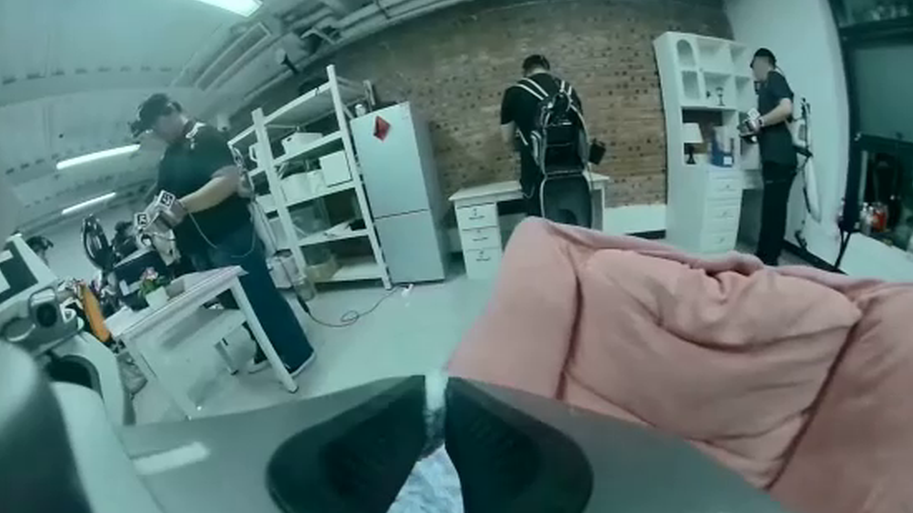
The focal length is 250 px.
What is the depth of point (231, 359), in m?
1.453
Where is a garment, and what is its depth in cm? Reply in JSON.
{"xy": [241, 249], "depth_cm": 111.7}
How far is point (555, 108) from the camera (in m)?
1.234
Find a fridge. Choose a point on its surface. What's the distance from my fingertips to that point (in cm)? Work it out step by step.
Where the fingertips would meet: at (426, 370), depth ≈ 10.7 cm
Fridge: at (392, 140), depth ≈ 180.7 cm
Ahead = object depth − fingertip depth = 180.7 − 10.7 = 170.0 cm
Right of the fingertips ≈ -37.7 cm
Down from the fingertips ≈ -92.6 cm
Straight-line distance = √(ahead² + right² + down²) = √(170.0² + (-37.7)² + (-92.6)²) = 197.2 cm
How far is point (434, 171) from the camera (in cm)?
223.1
